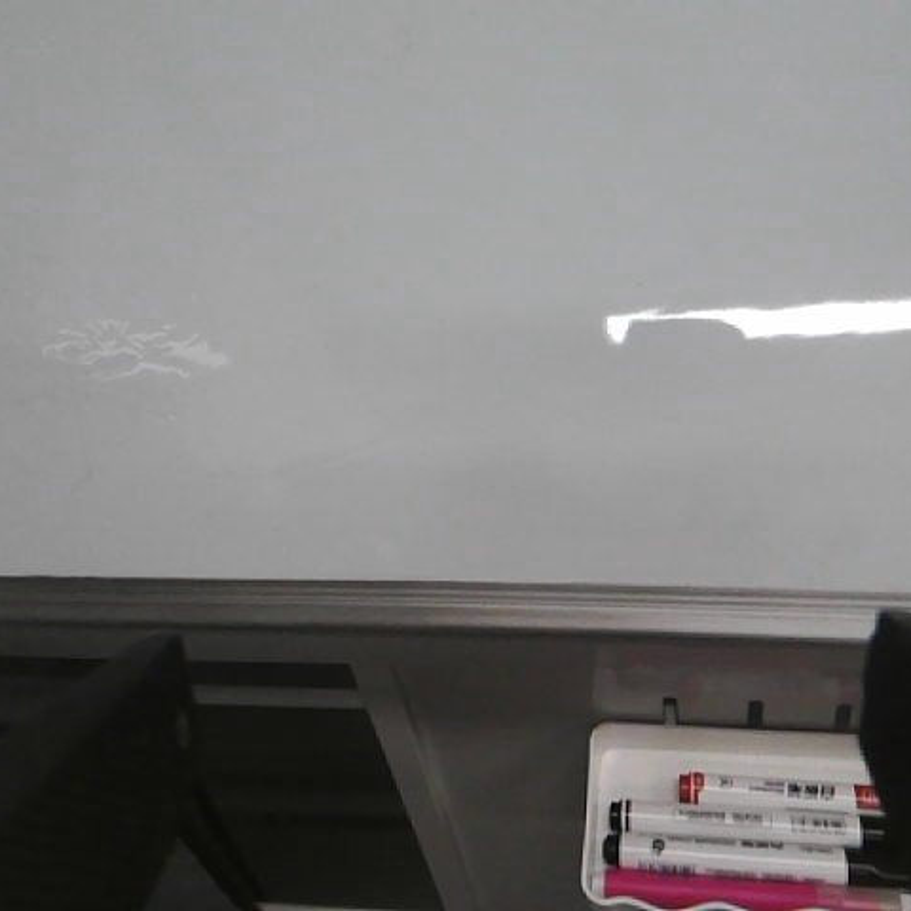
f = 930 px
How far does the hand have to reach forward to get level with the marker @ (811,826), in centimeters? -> Measured along the approach axis, the fingertips are short of the marker @ (811,826) by 23.3 cm.
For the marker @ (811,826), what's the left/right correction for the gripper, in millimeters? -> Lining my fingers up with the marker @ (811,826) takes a sideways move of 128 mm to the right.
